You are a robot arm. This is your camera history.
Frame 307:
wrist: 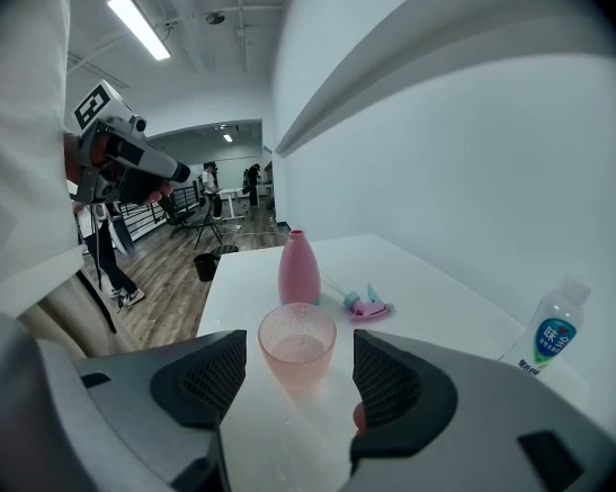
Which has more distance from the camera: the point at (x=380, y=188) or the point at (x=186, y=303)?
The point at (x=186, y=303).
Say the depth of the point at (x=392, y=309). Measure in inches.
12.0 in.
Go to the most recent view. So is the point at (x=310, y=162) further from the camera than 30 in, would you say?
Yes.
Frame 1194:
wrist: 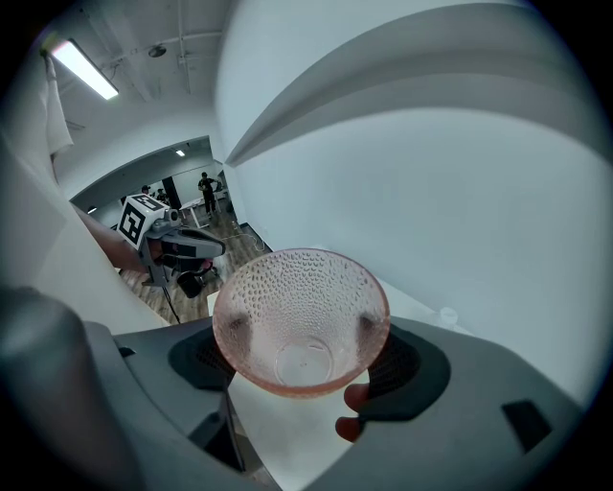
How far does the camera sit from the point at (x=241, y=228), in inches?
130.4 in.
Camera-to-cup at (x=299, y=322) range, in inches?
3.2 in.
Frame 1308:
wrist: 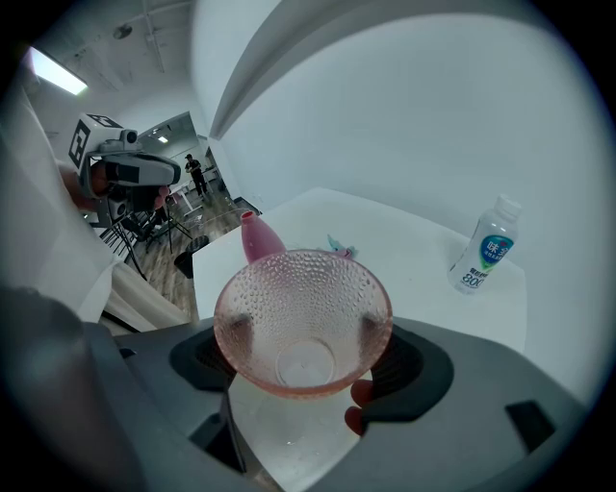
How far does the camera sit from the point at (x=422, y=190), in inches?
13.8 in.
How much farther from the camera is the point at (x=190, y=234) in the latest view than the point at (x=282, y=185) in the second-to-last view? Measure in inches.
55.2 in.
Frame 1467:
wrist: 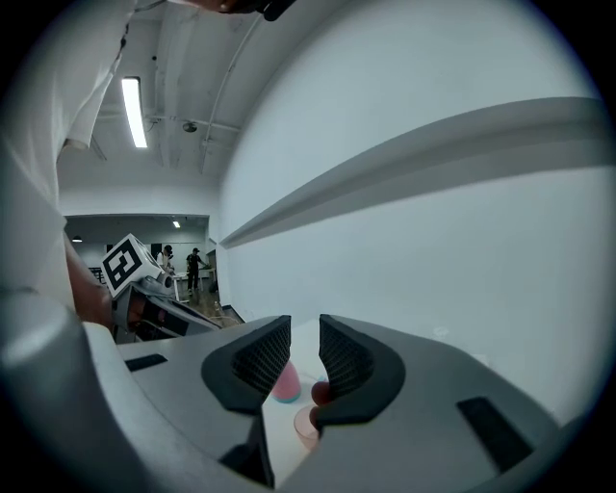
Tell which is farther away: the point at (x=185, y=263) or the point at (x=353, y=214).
The point at (x=185, y=263).
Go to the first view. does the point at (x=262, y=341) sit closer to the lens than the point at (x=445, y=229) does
Yes.
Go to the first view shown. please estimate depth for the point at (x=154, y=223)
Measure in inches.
140.2 in.
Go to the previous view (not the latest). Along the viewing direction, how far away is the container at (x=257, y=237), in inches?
9.8 in.
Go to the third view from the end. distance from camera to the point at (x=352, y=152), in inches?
18.3 in.
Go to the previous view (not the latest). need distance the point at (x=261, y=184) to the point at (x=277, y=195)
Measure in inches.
15.1 in.
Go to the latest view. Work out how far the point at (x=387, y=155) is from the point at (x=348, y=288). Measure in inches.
23.9 in.
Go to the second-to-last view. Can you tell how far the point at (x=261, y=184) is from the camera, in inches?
60.1 in.
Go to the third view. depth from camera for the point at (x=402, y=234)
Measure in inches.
13.2 in.
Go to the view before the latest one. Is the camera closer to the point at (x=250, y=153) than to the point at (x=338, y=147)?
No.
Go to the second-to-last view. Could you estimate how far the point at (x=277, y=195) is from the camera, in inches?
51.7 in.
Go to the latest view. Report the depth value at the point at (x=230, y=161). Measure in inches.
88.3 in.
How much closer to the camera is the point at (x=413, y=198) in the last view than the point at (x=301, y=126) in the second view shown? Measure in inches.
6.6 in.
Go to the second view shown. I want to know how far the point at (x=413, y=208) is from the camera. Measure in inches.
14.2 in.
